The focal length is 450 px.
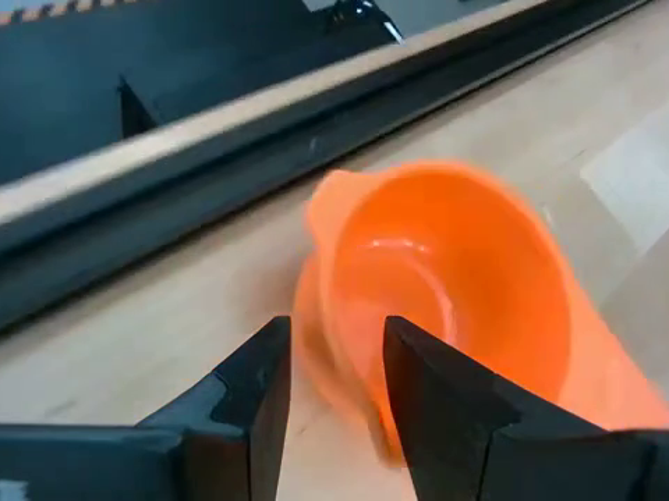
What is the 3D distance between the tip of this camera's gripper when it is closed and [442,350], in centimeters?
3.0

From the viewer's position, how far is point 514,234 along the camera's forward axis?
0.436 feet

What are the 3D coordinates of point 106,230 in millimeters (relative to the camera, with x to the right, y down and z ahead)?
(-56, -5, 105)

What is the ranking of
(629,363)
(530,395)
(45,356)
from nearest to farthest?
(530,395)
(45,356)
(629,363)

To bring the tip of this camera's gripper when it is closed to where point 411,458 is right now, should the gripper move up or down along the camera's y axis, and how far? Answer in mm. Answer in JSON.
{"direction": "down", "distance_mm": 20}

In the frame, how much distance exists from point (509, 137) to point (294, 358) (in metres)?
0.139

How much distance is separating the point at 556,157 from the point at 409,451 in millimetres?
168

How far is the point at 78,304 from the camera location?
0.109 meters

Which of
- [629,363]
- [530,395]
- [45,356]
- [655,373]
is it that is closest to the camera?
[530,395]

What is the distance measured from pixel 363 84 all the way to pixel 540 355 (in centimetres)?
10.2

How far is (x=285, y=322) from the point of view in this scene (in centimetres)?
10.2

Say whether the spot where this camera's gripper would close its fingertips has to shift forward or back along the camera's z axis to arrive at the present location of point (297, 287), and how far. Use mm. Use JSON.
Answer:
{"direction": "forward", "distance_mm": 27}

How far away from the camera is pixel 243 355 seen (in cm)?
8.1

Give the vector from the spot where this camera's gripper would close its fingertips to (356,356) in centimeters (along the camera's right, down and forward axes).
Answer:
(0.6, 1.1, 2.2)

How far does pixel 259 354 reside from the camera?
8.1 cm

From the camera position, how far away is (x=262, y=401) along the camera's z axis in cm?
6.5

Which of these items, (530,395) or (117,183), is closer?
(530,395)

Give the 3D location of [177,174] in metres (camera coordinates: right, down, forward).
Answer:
(-0.042, -0.020, 0.117)

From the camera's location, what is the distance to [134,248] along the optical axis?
0.106m

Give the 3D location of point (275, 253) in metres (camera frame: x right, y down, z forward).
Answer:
(-0.018, 0.001, 0.137)

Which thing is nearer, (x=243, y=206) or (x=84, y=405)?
(x=84, y=405)

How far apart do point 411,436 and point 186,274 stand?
0.239 ft

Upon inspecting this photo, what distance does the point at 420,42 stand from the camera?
0.183m

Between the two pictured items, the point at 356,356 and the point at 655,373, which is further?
the point at 655,373

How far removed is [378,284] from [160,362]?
0.219 ft

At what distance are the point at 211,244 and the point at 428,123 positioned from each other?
0.341 ft

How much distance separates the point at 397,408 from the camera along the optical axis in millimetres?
95
